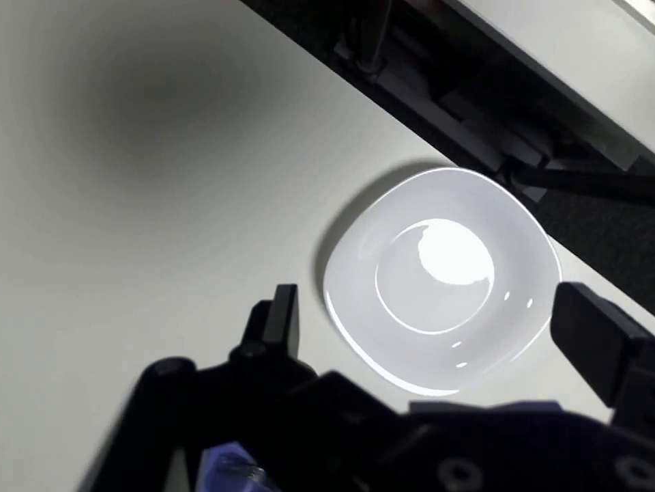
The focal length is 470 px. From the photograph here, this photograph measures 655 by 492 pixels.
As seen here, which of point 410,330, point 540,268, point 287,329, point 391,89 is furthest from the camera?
point 391,89

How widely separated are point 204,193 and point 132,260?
0.349ft

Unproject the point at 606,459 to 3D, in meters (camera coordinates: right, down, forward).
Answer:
(0.043, 0.033, 0.072)

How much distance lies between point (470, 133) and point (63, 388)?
962mm

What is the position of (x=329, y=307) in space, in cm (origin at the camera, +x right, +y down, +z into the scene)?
(0.2, 6.1, 46.3)

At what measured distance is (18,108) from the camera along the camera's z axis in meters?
0.466

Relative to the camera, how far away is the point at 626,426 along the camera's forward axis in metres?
0.082

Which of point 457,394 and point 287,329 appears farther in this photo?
point 457,394

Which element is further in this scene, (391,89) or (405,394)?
(391,89)

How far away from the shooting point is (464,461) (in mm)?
73

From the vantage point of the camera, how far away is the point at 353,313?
48.0cm

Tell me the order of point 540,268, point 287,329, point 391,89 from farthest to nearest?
point 391,89 > point 540,268 > point 287,329

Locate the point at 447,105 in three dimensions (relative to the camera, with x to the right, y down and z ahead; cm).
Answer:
(27.3, -32.0, 106.0)

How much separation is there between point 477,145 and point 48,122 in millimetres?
914

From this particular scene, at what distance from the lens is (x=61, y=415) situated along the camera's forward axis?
20.78 inches

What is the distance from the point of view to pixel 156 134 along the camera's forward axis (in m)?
0.466

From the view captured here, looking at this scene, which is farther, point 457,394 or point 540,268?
point 457,394

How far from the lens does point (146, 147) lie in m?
0.469

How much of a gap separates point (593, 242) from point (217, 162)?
114.4 centimetres

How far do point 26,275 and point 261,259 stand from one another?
9.83 inches

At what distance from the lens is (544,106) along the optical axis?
0.921m

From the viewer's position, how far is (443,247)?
476 mm

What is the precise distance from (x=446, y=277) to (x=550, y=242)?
10.4cm
